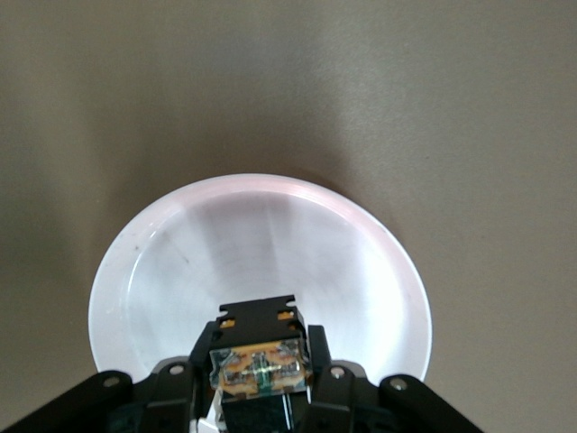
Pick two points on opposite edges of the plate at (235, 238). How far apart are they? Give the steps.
Actual size: about 17.0 cm
Opposite edges: (96, 276), (420, 280)
Apparent size = sqrt((420 - 96)^2 + (280 - 276)^2) = 324 px
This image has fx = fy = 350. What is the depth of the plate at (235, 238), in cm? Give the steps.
Depth = focal length * actual size / apparent size = 350 * 17.0 / 324 = 18.4 cm
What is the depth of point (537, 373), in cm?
20.4
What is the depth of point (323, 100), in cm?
17.1
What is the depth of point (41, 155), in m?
0.182
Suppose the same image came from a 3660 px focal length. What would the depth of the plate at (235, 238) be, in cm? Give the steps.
Depth = focal length * actual size / apparent size = 3660 * 17.0 / 324 = 192.0 cm
